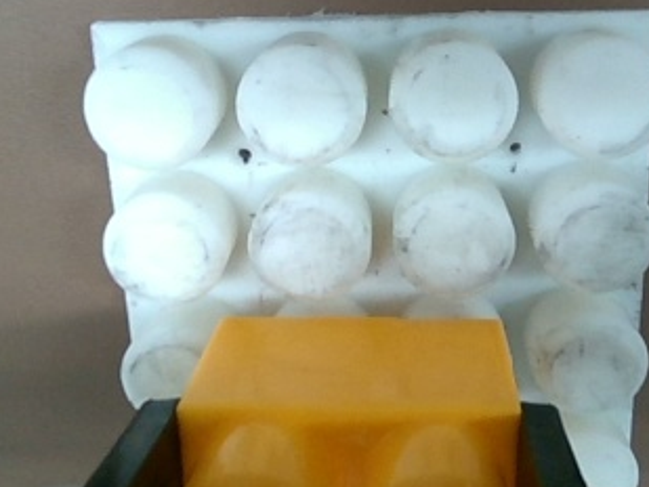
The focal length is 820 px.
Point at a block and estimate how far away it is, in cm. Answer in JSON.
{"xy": [349, 462], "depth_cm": 13.8}
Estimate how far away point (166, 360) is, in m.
0.187
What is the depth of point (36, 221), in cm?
20.4
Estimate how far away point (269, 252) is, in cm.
17.8
